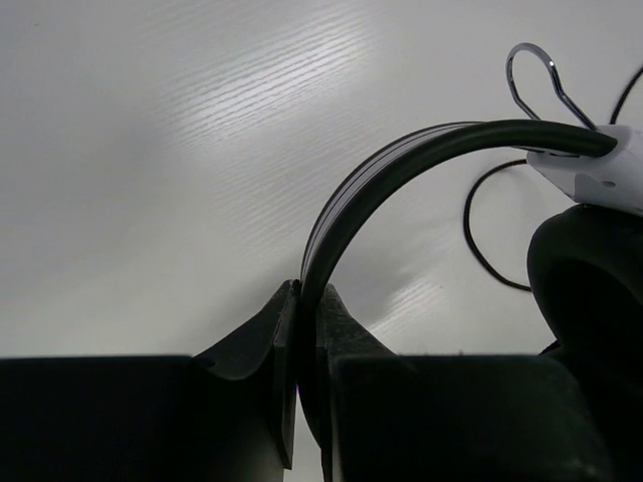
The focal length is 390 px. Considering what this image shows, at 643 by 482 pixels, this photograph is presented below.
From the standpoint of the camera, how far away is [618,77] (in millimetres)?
384

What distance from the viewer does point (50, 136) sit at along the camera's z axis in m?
0.253

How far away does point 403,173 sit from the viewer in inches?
4.55

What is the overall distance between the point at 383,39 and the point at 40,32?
239 millimetres

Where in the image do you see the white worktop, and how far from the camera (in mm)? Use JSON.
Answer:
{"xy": [152, 151], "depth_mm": 271}

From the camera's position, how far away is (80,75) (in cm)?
25.6

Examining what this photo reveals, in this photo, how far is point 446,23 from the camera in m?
0.328

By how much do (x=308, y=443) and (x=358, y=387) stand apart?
1.057 feet

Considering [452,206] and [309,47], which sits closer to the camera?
[309,47]

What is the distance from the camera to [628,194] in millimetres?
121

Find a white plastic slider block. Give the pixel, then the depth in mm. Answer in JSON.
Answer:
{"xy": [593, 171], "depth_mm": 122}

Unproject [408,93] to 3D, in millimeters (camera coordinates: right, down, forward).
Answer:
(69, -126, 323)

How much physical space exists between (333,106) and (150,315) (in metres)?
0.207

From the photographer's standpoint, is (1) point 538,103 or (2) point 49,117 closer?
(2) point 49,117

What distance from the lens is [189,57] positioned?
274 mm

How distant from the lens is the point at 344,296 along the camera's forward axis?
318 millimetres

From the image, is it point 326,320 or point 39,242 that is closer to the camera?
point 326,320

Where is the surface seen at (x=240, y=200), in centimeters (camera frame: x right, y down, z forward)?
(-6.2, -3.4, 29.0)

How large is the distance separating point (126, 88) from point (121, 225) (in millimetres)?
93
